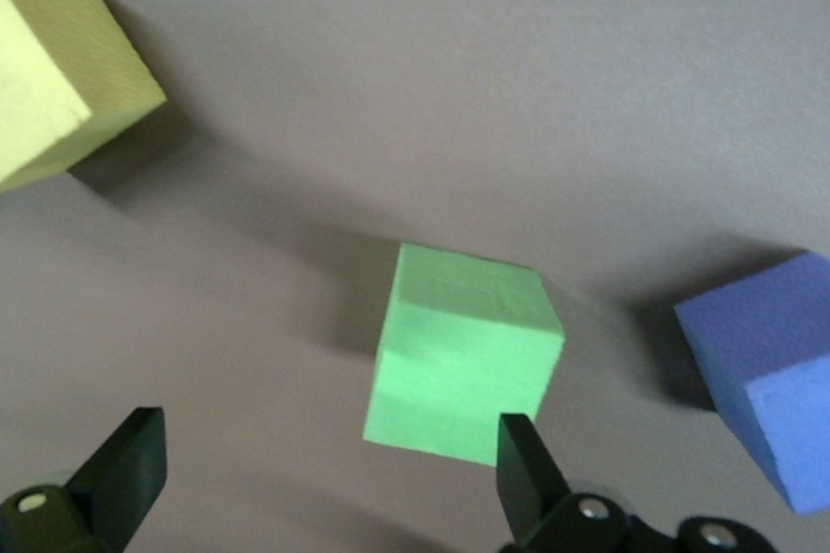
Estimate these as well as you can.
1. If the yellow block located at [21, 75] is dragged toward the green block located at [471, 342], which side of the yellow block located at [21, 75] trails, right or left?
left
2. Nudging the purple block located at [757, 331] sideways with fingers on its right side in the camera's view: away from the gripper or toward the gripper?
toward the gripper
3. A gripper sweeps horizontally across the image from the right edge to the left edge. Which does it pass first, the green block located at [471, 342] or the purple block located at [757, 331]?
the purple block
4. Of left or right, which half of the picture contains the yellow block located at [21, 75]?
left
